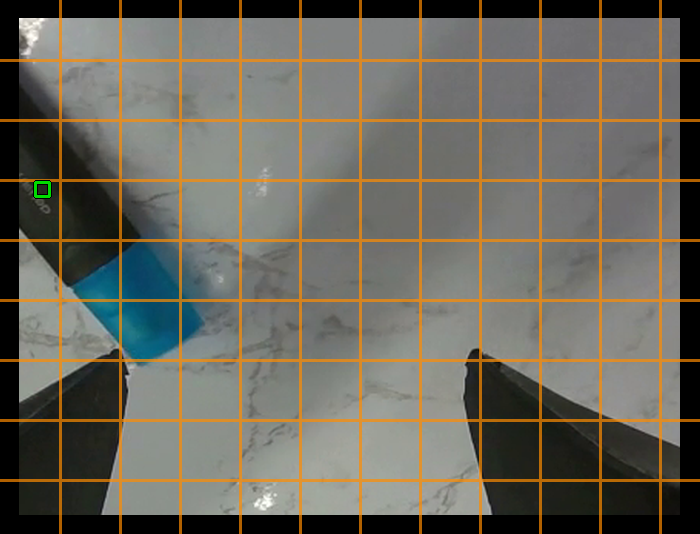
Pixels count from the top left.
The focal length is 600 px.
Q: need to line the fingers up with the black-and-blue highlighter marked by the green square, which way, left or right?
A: Left
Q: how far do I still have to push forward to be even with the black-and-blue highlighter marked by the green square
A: 1.7 in
